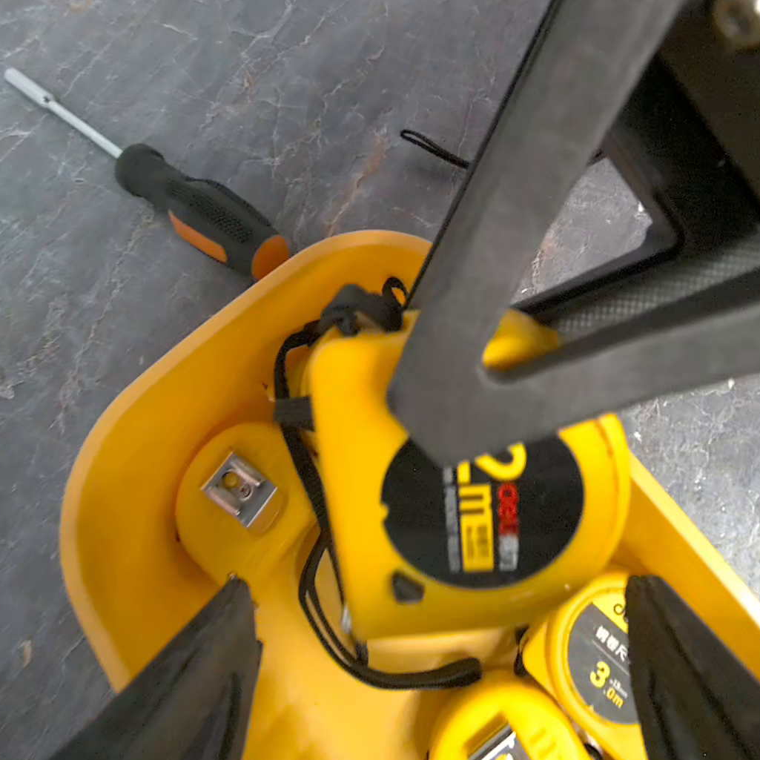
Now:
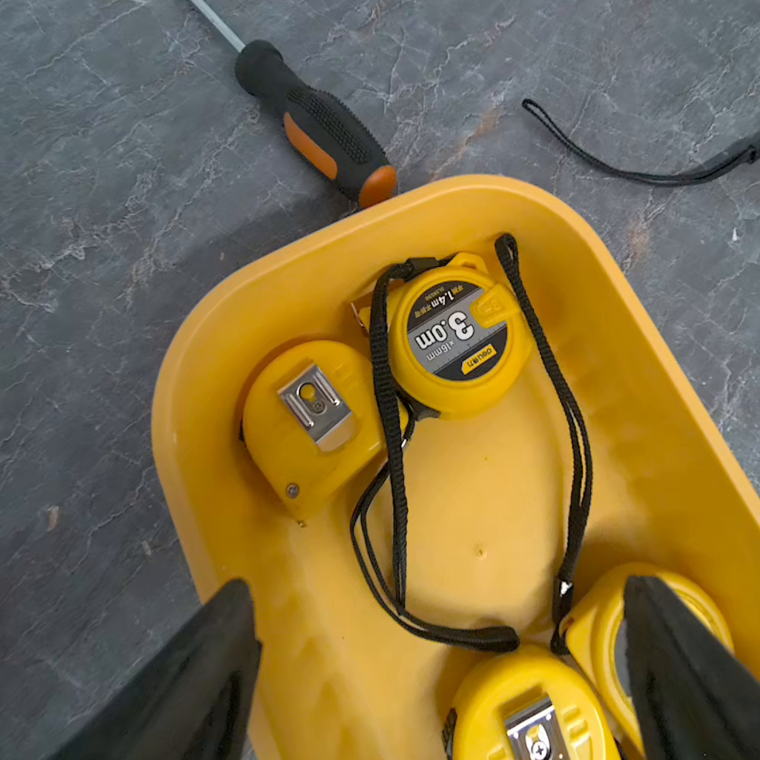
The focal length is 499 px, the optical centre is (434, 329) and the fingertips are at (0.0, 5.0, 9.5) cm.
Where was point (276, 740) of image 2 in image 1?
out of view
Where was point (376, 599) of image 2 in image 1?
[337, 662]
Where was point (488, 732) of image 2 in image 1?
out of view
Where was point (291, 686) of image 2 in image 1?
out of view
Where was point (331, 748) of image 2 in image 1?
out of view
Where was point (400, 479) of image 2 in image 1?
[334, 542]
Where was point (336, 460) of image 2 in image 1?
[269, 539]
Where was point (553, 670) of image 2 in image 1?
[515, 694]
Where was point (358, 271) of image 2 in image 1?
[259, 347]
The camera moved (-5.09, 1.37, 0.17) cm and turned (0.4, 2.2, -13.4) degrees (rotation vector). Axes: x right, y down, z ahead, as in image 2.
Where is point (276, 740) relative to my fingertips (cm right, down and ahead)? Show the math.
Match in image 1: out of view, so can't triangulate
Estimated depth ≈ 13.4 cm
Right of the camera ≈ -4.3 cm
Down from the camera ≈ 10.4 cm
From the fingertips = (right, down, depth) - fingertips = (-4.3, 10.4, 13.4) - (0.0, 5.0, 9.5) = (-4.3, 5.4, 3.9) cm
Between the fingers? no
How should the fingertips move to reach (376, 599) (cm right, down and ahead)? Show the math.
Match in image 1: (337, 662)
Lens distortion: small
With the camera's turn undone = (337, 662) rotated by (-0.4, -2.2, 13.4) degrees = (240, 636)
Parallax in x = 240 - 376 = -136 px
Pixels from centre = 240 - 434 = -194 px
Depth = (focal length * move right - pixels from centre * move ahead) / parallax = (499 * (-5.09) - (-194) * 0.17) / (-136) = (-2539.91 - (-32.98)) / (-136) = -2506.93 / (-136) = 18.4 cm
Right of the camera ≈ -2.2 cm
Down from the camera ≈ 9.3 cm
From the fingertips = (right, down, depth) - fingertips = (-2.2, 9.3, 18.4) - (0.0, 5.0, 9.5) = (-2.2, 4.3, 8.9) cm
Between the fingers? no
